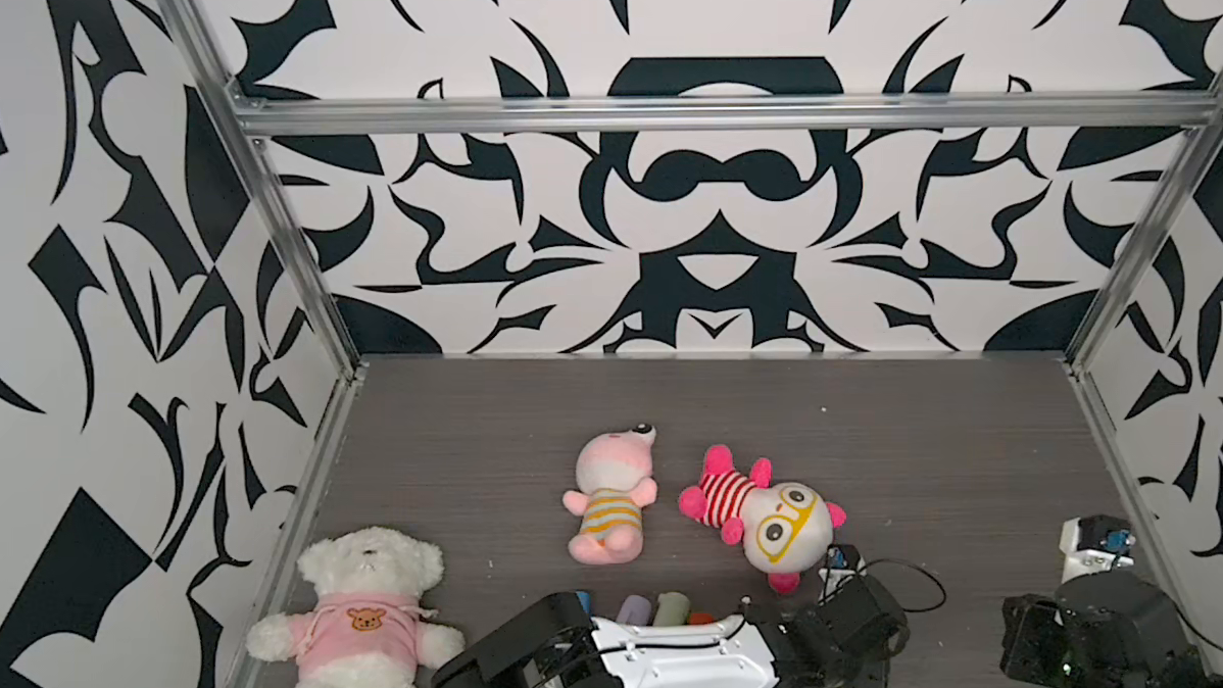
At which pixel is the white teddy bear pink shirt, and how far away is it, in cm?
(359, 650), 83.9 cm
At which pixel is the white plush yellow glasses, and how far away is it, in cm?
(783, 529), 94.3 cm
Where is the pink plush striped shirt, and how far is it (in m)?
(615, 469), 1.006 m
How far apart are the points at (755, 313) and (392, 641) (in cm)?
70.0
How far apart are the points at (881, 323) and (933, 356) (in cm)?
11.9
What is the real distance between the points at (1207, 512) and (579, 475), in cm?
80.2
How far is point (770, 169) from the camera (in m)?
1.02
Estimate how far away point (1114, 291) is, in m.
1.16
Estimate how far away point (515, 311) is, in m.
1.20
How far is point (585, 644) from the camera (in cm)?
51.6
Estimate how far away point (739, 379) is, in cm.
122.9
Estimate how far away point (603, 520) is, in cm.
96.7
